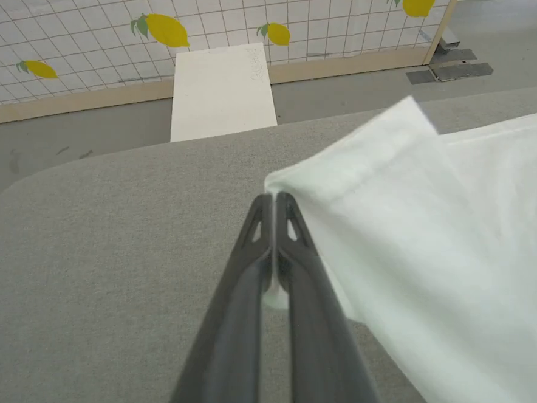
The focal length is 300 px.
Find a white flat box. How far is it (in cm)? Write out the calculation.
Location: (222, 92)
Edge pixels: (172, 98), (269, 83)
Apparent span = sqrt((269 - 172)**2 + (98 - 83)**2) = 98 px
Real span ~ 22.0 cm
Distance from the camera = focal length * real span / apparent span = 300 * 22.0 / 98 = 67.3 cm
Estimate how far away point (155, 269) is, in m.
0.256
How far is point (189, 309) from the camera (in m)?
0.236
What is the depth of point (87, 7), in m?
0.623
